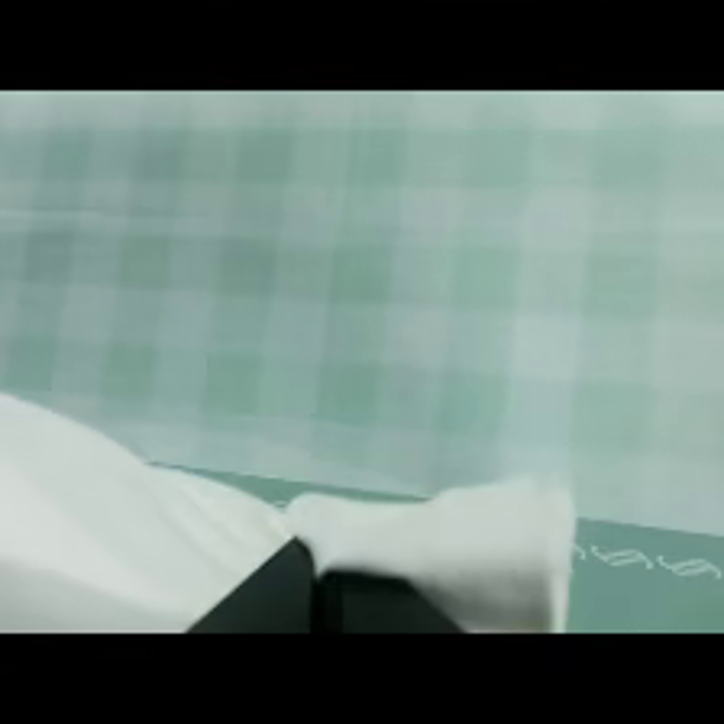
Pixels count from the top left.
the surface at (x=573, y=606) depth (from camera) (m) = 0.438
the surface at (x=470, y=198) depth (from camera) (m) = 0.481
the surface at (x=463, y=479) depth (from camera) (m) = 0.460
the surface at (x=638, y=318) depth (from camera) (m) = 0.446
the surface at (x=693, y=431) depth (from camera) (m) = 0.431
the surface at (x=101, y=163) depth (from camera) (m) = 0.551
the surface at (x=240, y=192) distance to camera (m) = 0.521
